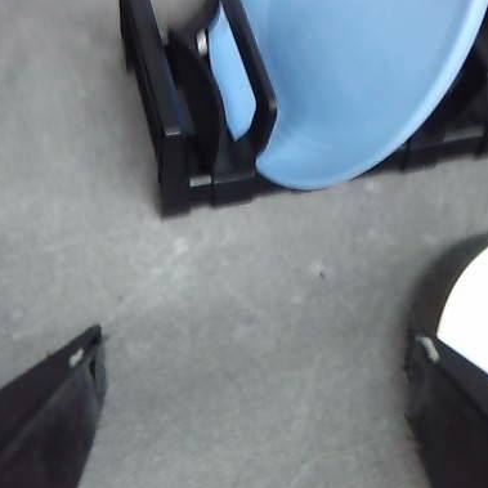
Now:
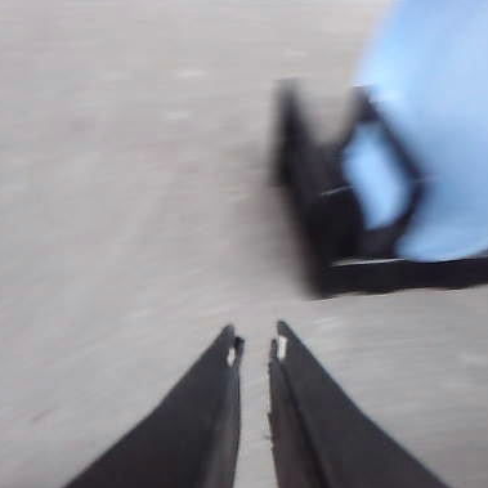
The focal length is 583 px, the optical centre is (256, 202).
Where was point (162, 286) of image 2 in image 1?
[2, 218]
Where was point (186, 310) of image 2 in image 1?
[30, 246]
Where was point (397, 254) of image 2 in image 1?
[253, 169]
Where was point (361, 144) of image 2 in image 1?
[217, 28]
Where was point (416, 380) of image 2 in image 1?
[264, 297]
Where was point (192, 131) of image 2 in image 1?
out of view
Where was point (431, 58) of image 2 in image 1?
out of view
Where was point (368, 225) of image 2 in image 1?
[223, 133]
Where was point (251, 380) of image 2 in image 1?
[103, 318]
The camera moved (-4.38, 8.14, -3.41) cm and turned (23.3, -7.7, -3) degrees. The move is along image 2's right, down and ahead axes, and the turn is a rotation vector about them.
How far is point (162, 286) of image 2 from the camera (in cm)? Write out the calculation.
Match in image 1: (2, 218)
Lens distortion: small
Without the rotation = (2, 218) rotated by (-23.3, 7.7, 3) degrees = (66, 452)
Parallax in y = 452 - 286 = 166 px
Pixels from centre = 452 - 202 = 250 px
Depth = (focal length * move down - pixels from centre * move ahead) / parallax = (583 * 8.14 - 250 * (-3.41)) / 166 = (4745.62 - (-852.5)) / 166 = 5598.12 / 166 = 33.7 cm
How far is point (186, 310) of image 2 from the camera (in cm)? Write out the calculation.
Match in image 1: (30, 246)
Lens distortion: small
Without the rotation = (30, 246) rotated by (-23.3, 7.7, 3) degrees = (88, 487)
Parallax in y = 487 - 310 = 177 px
Pixels from centre = 487 - 202 = 285 px
Depth = (focal length * move down - pixels from centre * move ahead) / parallax = (583 * 8.14 - 285 * (-3.41)) / 177 = (4745.62 - (-971.85)) / 177 = 5717.47 / 177 = 32.3 cm
